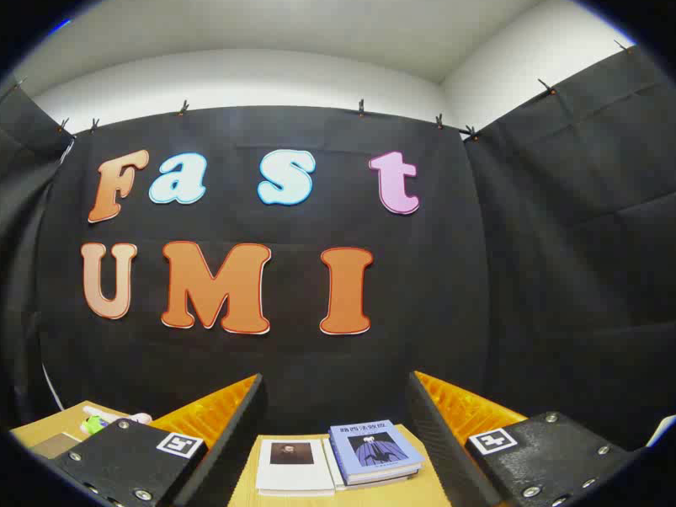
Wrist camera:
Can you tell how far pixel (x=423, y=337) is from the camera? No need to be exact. around 81 centimeters
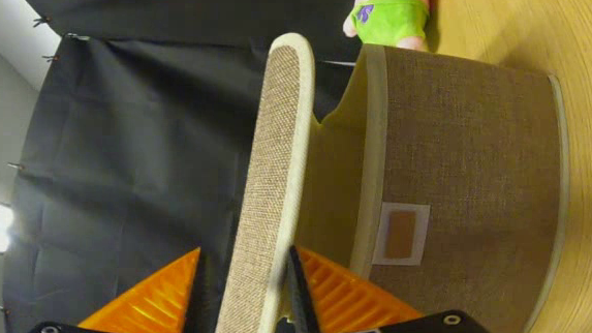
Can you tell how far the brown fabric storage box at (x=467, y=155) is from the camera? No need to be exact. around 17 centimeters
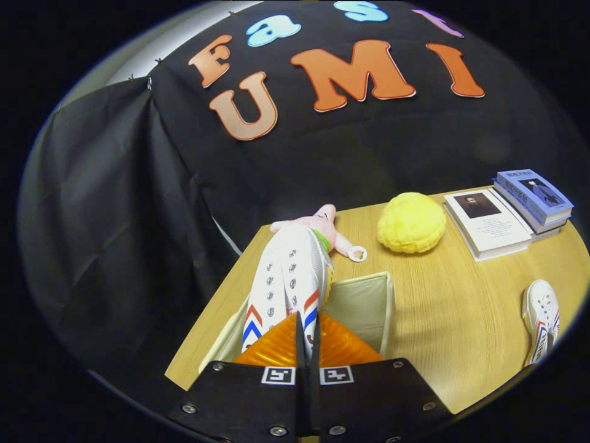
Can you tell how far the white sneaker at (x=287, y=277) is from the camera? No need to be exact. around 16 centimeters
